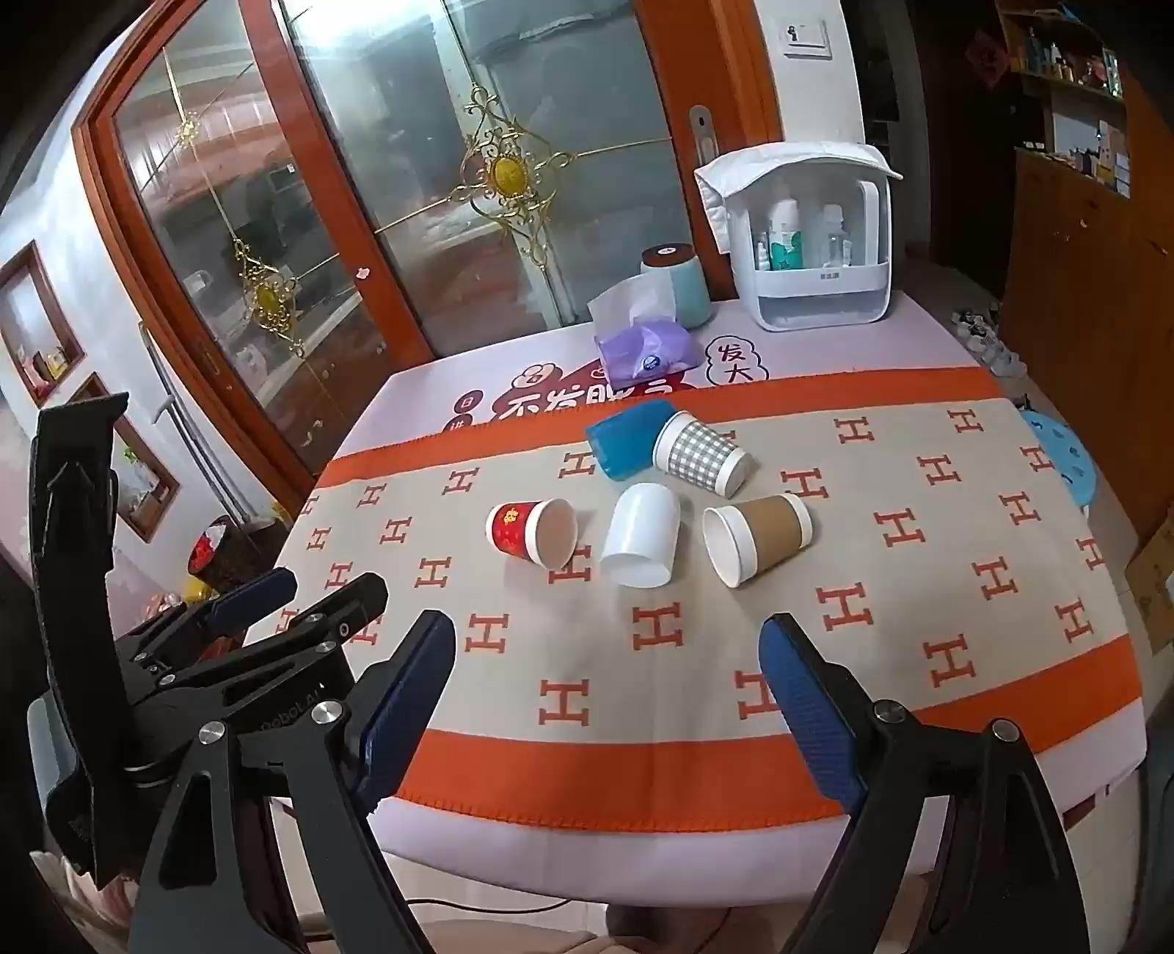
Question: Subtracting the camera distance of the purple tissue pack from that of the white cup seen at x=637, y=558, is the result negative or positive?
[A] positive
[B] negative
Answer: B

Question: If the brown paper cup seen at x=756, y=534 is ranked as more distant from the camera than the purple tissue pack, is that ranking correct or wrong?
[A] wrong
[B] correct
Answer: A

